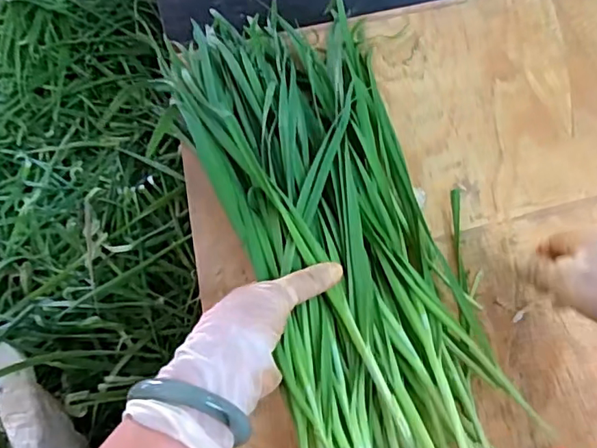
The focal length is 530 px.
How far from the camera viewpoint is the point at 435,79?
21.63 inches

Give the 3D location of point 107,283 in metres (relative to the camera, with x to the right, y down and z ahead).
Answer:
(-0.224, 0.074, 0.682)

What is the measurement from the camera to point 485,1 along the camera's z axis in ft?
1.972

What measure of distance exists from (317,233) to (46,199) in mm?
536

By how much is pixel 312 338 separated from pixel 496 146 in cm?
27.0

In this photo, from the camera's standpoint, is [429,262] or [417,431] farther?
[429,262]

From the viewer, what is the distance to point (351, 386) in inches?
13.64

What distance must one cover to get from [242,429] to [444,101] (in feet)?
1.242

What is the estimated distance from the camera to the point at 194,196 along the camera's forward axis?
0.512 meters

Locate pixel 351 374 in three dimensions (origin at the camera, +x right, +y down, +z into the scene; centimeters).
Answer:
(3.7, 10.2, 35.1)

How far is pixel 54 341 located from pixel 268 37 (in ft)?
1.482

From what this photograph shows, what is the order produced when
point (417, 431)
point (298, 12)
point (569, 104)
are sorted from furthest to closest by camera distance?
point (298, 12) → point (569, 104) → point (417, 431)

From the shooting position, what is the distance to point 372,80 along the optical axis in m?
0.552

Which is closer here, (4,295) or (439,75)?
(439,75)

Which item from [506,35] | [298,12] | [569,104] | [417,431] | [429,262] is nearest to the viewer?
[417,431]

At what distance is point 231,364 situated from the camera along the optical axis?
30.4 cm

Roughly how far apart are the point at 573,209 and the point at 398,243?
0.548 feet

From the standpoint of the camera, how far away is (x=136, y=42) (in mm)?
937

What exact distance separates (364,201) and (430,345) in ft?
0.449

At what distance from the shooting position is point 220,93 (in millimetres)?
544

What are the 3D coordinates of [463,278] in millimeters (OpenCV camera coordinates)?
(137, 45, 419)

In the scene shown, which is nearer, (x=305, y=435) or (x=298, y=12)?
(x=305, y=435)

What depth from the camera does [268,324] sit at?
32.6 cm
